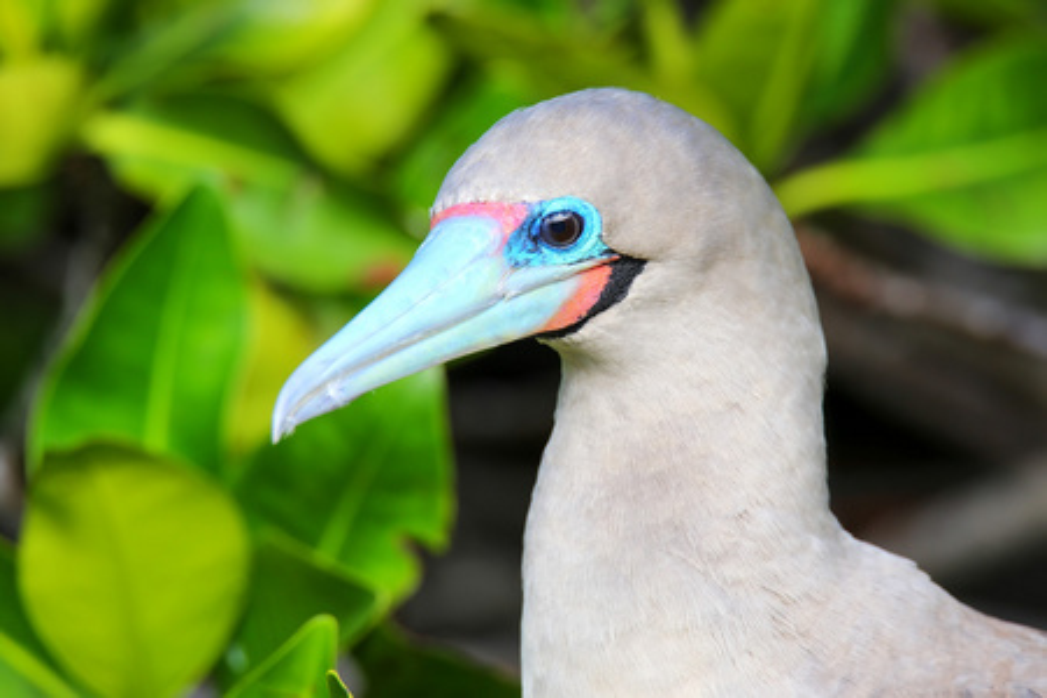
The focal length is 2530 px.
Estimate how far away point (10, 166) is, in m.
0.922
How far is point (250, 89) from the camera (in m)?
0.974
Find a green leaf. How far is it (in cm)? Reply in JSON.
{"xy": [154, 345], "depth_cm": 82.7}
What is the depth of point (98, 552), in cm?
75.1
